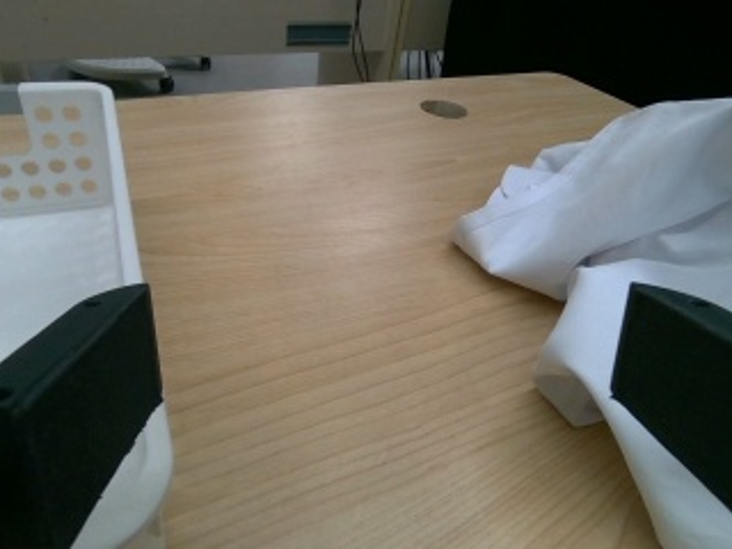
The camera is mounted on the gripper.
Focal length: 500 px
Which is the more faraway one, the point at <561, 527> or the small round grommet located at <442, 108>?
The small round grommet located at <442, 108>
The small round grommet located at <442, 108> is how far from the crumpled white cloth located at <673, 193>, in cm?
Approximately 31.3 centimeters
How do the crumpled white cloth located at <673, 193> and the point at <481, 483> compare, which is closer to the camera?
The point at <481, 483>
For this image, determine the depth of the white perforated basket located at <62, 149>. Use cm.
Approximately 27.1 centimeters
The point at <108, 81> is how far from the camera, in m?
Approximately 1.903 meters
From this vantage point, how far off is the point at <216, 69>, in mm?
Approximately 2223 millimeters
